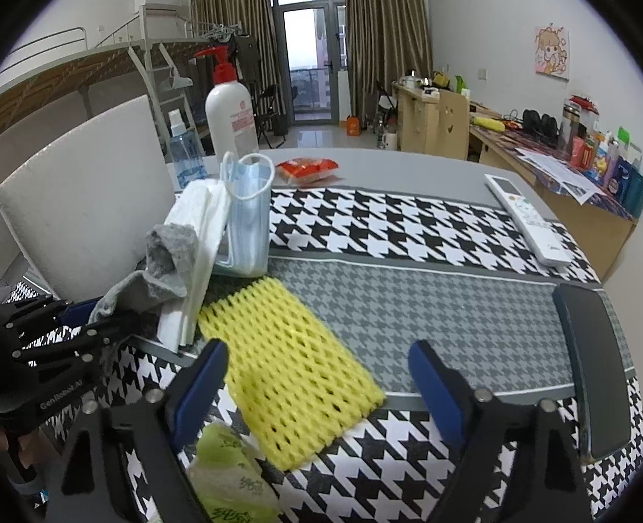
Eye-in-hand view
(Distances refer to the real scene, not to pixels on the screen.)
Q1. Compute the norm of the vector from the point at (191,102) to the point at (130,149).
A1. Around 398.1 cm, point to point.

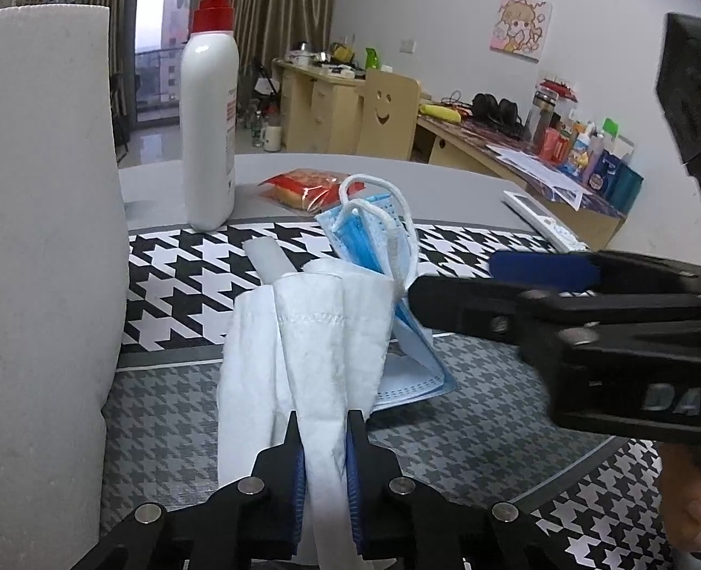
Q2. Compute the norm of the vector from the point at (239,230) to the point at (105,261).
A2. Around 12.8 cm, point to point.

